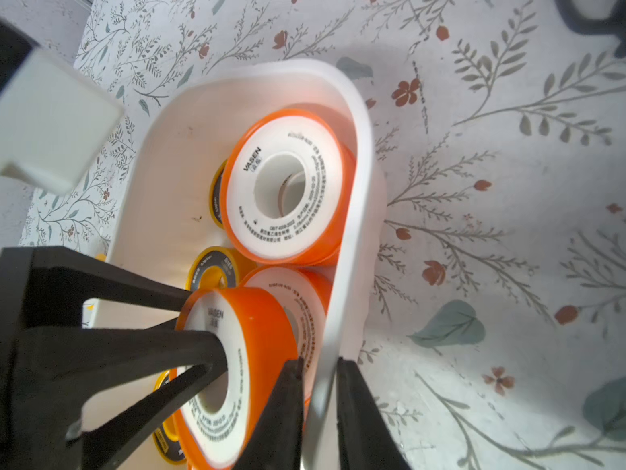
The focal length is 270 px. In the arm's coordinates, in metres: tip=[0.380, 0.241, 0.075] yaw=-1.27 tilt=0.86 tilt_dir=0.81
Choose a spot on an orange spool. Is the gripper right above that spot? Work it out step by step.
Orange spool: at (291, 130)
Going straight down, the gripper lands at: (320, 377)
Gap right in the image ≈ -0.019 m
Gap up in the image ≈ 0.099 m
Image right, in the arm's axes = (cos(yaw), sin(yaw)) = (cos(-1.27), sin(-1.27)) = (0.296, -0.955)
Image up, in the arm's axes = (-sin(yaw), cos(yaw)) = (0.955, 0.296)
Move = gap right · image right + gap up · image up = -0.019 · (0.296, -0.955) + 0.099 · (0.955, 0.296) = (0.089, 0.047) m
Goal = tip + move = (0.380, 0.241) + (0.089, 0.047) = (0.469, 0.288) m
Length of the move = √(0.089² + 0.047²) = 0.101 m
Lined up (within 0.02 m)? 0.101 ≥ 0.02, so no
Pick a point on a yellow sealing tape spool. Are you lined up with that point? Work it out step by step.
Yellow sealing tape spool: at (221, 266)
Going straight down, the gripper lands at: (320, 377)
Gap right in the image ≈ -0.097 m
Gap up in the image ≈ 0.045 m
Image right, in the arm's axes = (cos(yaw), sin(yaw)) = (cos(-1.27), sin(-1.27)) = (0.296, -0.955)
Image up, in the arm's axes = (-sin(yaw), cos(yaw)) = (0.955, 0.296)
Move = gap right · image right + gap up · image up = -0.097 · (0.296, -0.955) + 0.045 · (0.955, 0.296) = (0.014, 0.106) m
Goal = tip + move = (0.380, 0.241) + (0.014, 0.106) = (0.394, 0.347) m
Length of the move = √(0.014² + 0.106²) = 0.107 m
Lined up (within 0.02 m)? 0.107 ≥ 0.02, so no
